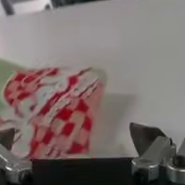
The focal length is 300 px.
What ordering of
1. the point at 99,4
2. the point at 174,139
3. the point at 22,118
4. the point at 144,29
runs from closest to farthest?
1. the point at 174,139
2. the point at 22,118
3. the point at 144,29
4. the point at 99,4

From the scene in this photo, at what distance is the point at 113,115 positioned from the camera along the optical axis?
293 millimetres

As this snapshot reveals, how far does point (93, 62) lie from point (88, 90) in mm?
98

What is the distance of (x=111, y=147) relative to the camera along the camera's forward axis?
0.261 m

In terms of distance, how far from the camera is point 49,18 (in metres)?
0.588

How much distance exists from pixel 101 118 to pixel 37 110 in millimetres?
64

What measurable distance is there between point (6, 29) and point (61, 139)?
1.416 feet

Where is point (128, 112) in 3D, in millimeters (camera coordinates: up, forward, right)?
(-18, 291, 33)

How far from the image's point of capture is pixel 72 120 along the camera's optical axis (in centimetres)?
27.4

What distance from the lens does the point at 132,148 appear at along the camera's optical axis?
0.829 ft

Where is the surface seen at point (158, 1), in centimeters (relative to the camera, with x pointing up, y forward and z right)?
(14.9, 48.5, 10.7)

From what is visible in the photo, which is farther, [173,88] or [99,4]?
[99,4]

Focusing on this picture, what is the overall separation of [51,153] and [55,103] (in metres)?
0.059

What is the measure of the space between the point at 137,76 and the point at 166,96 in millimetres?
51

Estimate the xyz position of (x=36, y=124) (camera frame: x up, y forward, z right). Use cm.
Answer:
(-3.0, 28.2, -5.4)

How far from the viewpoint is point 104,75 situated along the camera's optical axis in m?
0.342

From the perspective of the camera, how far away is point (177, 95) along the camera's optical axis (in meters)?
0.291

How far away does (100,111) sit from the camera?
305 mm

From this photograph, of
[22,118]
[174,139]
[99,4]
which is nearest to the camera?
[174,139]

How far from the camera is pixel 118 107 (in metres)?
0.301

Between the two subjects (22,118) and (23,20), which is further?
(23,20)

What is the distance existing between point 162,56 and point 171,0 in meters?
0.165

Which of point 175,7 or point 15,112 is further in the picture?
point 175,7
